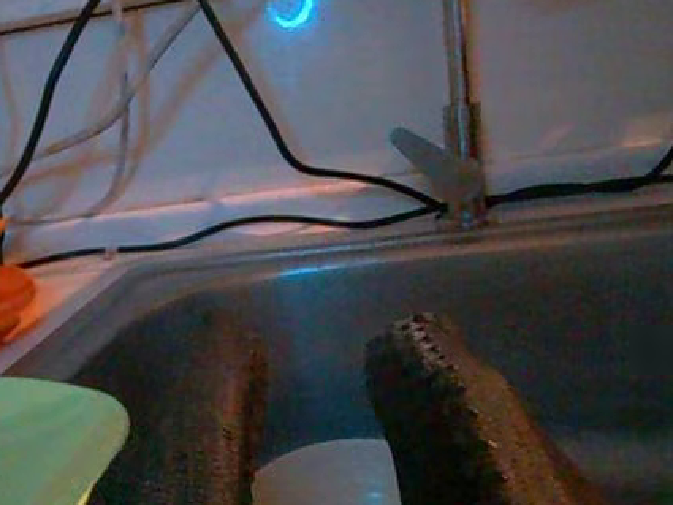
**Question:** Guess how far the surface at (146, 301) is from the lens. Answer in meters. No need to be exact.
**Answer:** I'd estimate 0.42 m.

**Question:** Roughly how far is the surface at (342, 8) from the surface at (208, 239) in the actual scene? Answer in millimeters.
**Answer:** I'd say 210 mm.

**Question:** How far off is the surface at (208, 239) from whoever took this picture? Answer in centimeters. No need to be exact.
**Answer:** Maybe 53 cm.

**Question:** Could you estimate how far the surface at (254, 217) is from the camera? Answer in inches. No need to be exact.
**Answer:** Depth: 21 in.

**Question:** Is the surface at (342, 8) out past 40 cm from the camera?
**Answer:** Yes.

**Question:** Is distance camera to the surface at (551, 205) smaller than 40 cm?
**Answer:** No.

